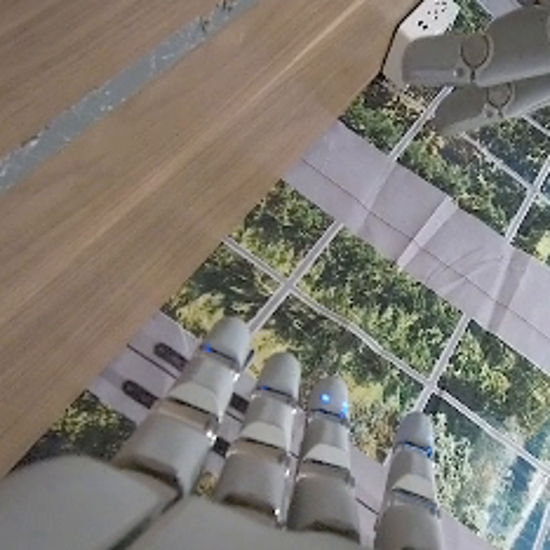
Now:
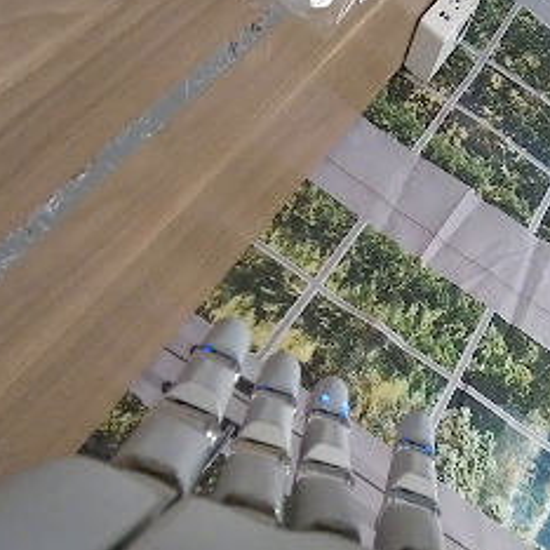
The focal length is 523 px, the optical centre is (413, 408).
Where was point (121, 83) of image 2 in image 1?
[77, 45]
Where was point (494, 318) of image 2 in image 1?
[471, 324]
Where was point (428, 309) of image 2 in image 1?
[404, 313]
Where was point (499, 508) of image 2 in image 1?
[475, 517]
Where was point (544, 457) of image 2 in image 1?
[520, 464]
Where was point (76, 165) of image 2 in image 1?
[26, 130]
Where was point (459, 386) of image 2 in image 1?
[434, 391]
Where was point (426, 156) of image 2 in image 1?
[403, 162]
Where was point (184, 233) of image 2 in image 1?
[148, 222]
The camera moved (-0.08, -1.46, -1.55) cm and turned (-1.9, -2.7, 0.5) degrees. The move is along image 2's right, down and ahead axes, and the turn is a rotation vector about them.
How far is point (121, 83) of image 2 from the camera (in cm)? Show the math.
In image 1: (77, 45)
Lens distortion: small, but non-square pixels can throw off triangulation
Estimated depth ≈ 27.6 cm
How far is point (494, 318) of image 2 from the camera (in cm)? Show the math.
In image 1: (471, 324)
Lens distortion: small, but non-square pixels can throw off triangulation
Estimated depth ≈ 68.9 cm
